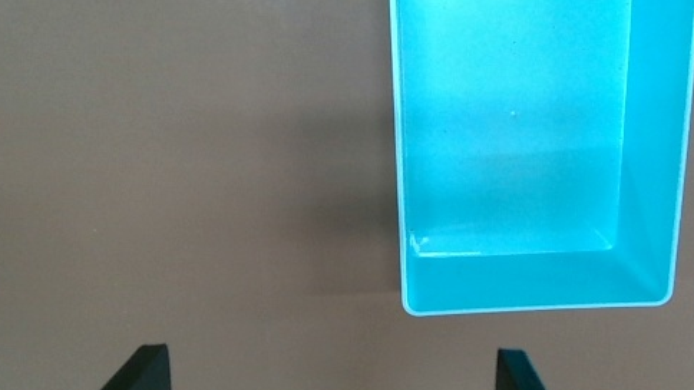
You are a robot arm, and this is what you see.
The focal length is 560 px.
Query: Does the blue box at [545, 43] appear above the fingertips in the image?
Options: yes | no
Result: yes
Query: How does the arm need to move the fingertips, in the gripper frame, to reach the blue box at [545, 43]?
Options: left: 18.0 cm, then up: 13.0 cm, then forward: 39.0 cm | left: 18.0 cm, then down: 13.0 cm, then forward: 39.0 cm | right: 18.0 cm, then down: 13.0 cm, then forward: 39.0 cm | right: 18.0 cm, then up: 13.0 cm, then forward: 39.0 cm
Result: right: 18.0 cm, then up: 13.0 cm, then forward: 39.0 cm
